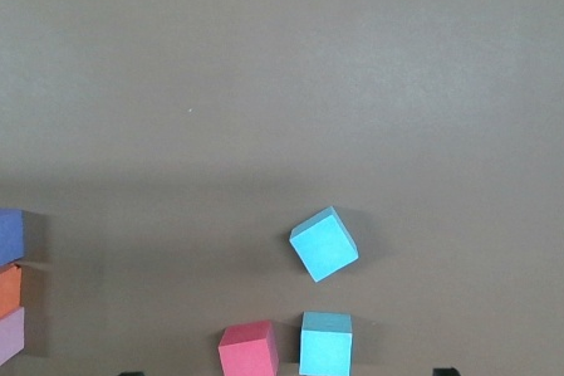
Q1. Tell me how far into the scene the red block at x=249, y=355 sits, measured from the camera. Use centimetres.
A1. approximately 58.6 centimetres

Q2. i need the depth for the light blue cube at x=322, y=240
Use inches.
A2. approximately 22.1 inches

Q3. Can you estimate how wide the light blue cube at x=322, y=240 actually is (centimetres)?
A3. approximately 6.3 centimetres

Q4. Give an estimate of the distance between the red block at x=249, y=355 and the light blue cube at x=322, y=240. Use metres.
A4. approximately 0.167 metres

